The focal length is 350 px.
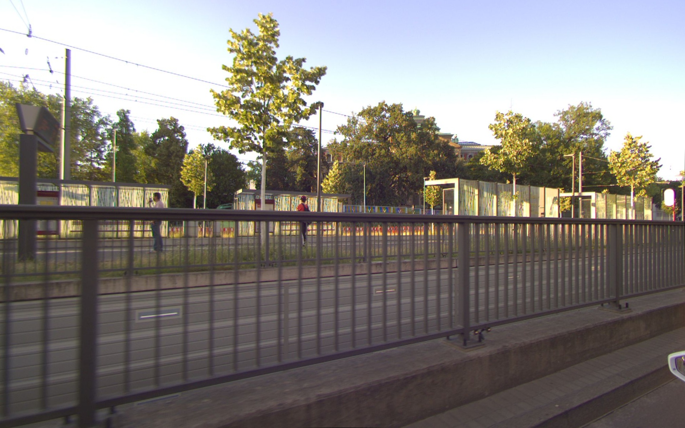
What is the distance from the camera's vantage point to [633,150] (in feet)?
59.9

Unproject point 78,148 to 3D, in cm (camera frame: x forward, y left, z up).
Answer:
(5643, 4281, 1043)

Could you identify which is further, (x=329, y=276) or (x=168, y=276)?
(x=329, y=276)

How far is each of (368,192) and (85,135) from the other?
51363 mm

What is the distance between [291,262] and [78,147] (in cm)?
6452

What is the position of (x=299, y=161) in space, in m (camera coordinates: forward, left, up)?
(78.71, 10.24, 11.97)

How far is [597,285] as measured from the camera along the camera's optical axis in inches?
154

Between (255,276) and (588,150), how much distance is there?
7235 cm

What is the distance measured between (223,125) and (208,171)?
13.8 m

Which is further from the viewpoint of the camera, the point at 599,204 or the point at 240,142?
the point at 599,204

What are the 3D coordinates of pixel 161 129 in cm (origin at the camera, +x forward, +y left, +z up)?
(5806, 3037, 1381)

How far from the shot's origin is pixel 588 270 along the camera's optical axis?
3779mm

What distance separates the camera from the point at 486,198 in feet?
50.2

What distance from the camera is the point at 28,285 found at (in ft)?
17.8

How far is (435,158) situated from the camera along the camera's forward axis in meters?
59.8

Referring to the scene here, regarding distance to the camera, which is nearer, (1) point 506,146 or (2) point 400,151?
(1) point 506,146

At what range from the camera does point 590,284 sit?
12.6 ft

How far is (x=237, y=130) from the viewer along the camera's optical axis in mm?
9141

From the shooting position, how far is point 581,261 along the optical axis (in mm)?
3684

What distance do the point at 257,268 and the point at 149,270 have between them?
1.99 metres

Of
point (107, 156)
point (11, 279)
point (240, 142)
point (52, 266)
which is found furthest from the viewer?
point (107, 156)

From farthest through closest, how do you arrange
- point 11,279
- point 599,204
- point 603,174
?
point 603,174, point 599,204, point 11,279

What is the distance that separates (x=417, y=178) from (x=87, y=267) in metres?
56.6
